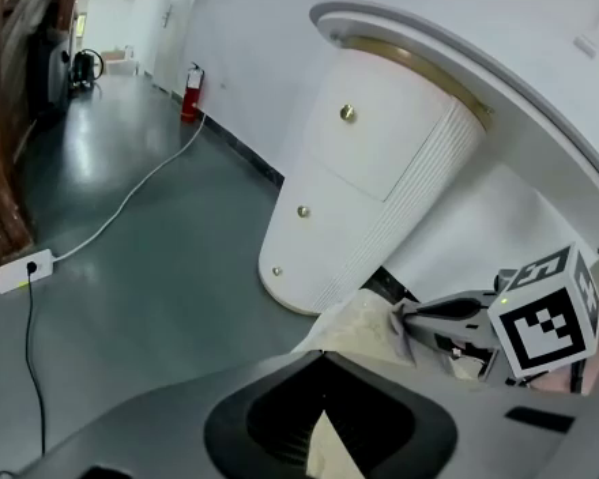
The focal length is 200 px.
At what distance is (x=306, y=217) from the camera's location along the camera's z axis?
0.473 m

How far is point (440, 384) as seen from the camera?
54mm

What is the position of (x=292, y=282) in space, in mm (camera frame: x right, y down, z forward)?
(-23, 126, 597)

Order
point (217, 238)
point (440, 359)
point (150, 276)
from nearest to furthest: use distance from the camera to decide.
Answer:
point (440, 359), point (150, 276), point (217, 238)

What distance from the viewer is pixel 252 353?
0.534 metres

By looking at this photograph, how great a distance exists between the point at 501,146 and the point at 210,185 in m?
1.261

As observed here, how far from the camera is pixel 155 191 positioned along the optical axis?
2.849 ft

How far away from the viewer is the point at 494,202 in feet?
1.740

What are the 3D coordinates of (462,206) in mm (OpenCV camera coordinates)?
(588, -130, 615)

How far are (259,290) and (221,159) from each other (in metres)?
0.975

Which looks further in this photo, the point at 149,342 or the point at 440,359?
the point at 149,342

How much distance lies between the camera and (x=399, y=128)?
0.299m

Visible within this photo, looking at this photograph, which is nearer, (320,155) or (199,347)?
(320,155)

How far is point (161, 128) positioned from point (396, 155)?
1.760 meters

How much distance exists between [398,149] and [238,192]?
91.1cm

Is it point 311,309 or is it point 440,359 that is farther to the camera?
point 311,309

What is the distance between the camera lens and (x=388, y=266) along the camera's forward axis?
874mm

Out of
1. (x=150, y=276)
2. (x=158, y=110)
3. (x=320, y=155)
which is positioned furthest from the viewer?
(x=158, y=110)

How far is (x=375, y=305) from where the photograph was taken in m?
0.245

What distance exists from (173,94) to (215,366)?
2.869 meters

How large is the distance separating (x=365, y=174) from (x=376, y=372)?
0.353 m

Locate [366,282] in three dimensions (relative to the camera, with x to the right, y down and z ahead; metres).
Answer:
(0.313, 0.200, 0.910)

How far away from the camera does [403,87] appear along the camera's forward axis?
265 mm
